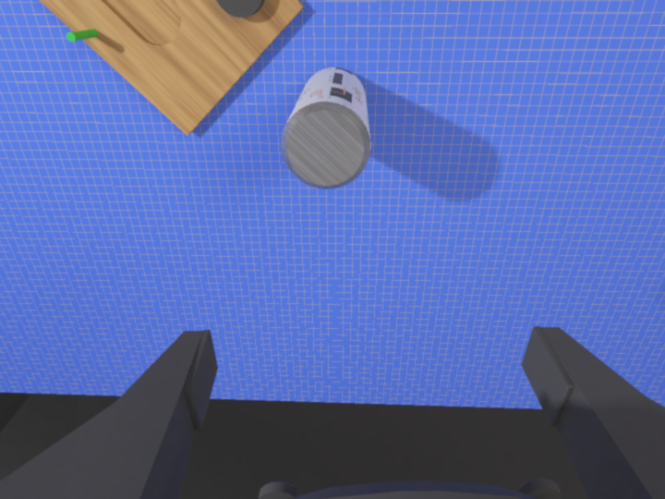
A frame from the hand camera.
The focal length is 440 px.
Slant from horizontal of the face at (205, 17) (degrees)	0
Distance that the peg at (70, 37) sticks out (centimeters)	3.3
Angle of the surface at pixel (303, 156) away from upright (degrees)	90
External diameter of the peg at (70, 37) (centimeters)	0.6
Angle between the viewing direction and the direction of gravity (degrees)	31
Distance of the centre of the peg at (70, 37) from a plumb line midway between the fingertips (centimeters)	21.2
